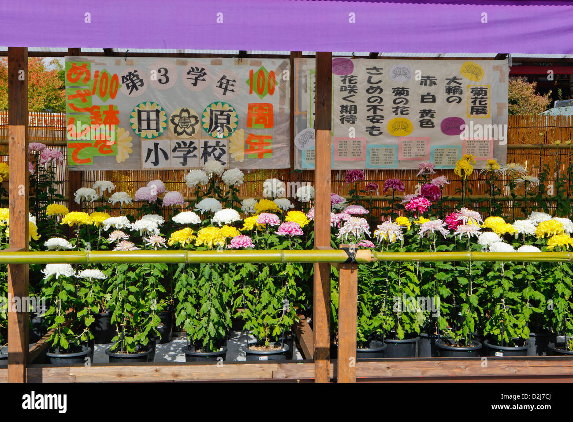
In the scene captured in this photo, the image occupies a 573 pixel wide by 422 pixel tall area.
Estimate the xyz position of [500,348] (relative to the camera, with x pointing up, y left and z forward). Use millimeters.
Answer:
(-1038, -1613, 4031)

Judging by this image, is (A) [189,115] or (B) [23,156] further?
(A) [189,115]

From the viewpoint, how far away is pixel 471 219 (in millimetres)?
4324

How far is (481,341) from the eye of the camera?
4.23 meters

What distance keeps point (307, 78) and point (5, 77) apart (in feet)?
45.8

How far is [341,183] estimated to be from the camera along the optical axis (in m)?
6.55

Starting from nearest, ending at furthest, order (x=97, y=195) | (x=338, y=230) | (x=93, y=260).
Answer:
(x=93, y=260) → (x=338, y=230) → (x=97, y=195)

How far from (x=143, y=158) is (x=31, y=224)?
218 centimetres

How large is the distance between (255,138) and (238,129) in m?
0.23

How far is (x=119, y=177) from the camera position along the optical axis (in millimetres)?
6348

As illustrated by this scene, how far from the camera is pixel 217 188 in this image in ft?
17.4

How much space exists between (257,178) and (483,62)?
3.09 meters

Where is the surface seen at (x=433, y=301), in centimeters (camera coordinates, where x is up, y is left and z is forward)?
(-69, -112, 406)

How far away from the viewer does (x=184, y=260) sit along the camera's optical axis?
3072 millimetres

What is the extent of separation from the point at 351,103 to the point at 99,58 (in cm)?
298

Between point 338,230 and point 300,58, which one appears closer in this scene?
point 338,230

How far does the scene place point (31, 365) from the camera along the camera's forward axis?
11.7ft

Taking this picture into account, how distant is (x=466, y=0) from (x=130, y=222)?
10.7 ft

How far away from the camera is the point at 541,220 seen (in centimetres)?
454

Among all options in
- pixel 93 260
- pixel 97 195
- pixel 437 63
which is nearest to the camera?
pixel 93 260

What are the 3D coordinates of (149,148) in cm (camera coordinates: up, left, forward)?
(73, 160, 625)

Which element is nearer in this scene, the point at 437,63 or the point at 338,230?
the point at 338,230
